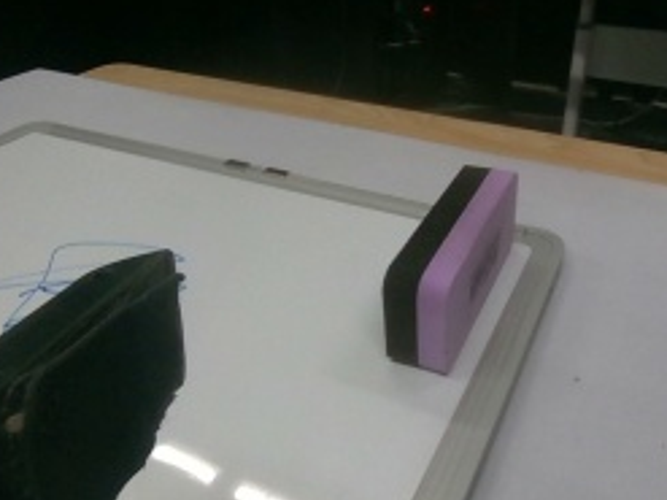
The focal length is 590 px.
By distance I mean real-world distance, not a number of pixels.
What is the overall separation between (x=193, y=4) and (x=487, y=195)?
53.09 inches

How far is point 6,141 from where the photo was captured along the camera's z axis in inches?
19.55

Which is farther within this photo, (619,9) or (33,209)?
(619,9)

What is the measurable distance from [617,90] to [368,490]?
6.716ft

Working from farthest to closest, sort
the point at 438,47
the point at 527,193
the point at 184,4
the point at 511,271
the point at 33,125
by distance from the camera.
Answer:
the point at 438,47, the point at 184,4, the point at 33,125, the point at 527,193, the point at 511,271

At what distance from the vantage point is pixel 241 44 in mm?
1721

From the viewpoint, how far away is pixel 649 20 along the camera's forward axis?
4.880 feet

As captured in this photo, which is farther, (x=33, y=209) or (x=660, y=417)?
(x=33, y=209)

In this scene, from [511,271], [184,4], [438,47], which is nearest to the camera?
[511,271]

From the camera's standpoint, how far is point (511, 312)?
0.912 ft

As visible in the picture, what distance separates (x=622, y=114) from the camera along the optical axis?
188.7 cm

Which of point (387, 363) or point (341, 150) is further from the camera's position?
point (341, 150)

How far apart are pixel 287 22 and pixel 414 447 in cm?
158.5

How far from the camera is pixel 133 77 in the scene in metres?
0.698

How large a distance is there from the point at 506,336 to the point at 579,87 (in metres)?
1.552

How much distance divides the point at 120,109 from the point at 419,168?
30.5 cm

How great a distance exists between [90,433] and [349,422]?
17.8cm

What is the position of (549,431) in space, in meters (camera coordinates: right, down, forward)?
(0.089, 0.074, 0.232)

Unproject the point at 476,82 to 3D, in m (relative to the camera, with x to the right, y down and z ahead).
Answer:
(0.513, -0.597, 2.039)

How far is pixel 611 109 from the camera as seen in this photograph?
6.260 ft

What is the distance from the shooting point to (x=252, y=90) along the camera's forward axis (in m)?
0.647

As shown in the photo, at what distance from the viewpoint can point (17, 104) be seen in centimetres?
59.6

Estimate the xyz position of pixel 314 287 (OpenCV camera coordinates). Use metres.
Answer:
(-0.009, 0.020, 0.310)
